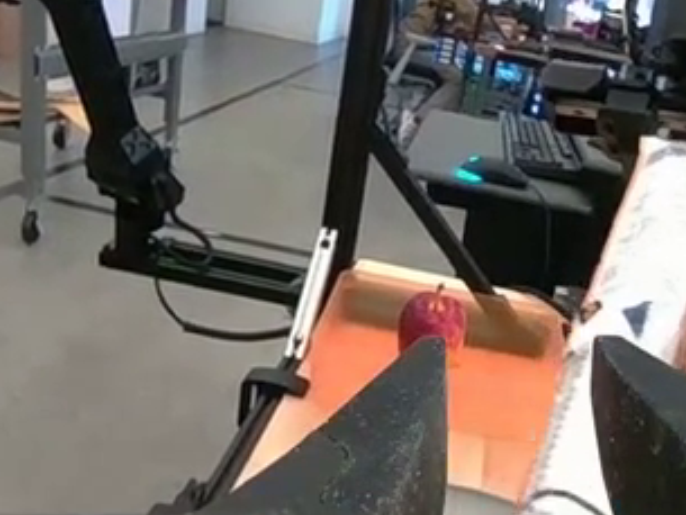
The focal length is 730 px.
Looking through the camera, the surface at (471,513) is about 1.9 ft away.
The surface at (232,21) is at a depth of 22.5 ft.
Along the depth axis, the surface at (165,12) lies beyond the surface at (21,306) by 5.1 ft.
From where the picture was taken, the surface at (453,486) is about 2.0 ft away.
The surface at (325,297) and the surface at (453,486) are 1.0 ft apart.
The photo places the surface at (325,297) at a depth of 2.8 ft.
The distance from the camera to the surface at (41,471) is 5.8 ft.
